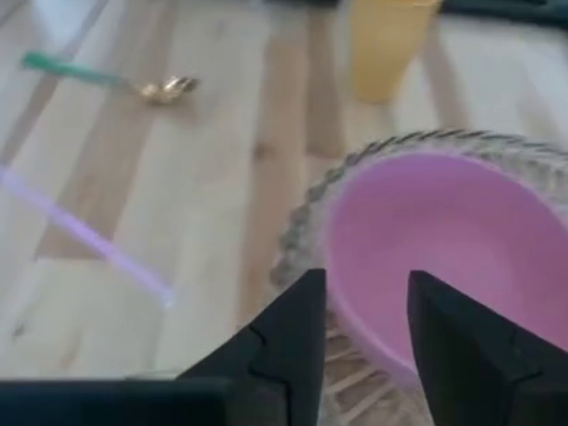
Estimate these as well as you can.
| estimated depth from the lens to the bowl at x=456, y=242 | 29 cm |
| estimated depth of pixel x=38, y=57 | 43 cm |
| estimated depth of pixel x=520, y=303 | 26 cm |
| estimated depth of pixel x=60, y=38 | 46 cm |
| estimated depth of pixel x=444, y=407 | 8 cm |
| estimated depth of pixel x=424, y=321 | 9 cm |
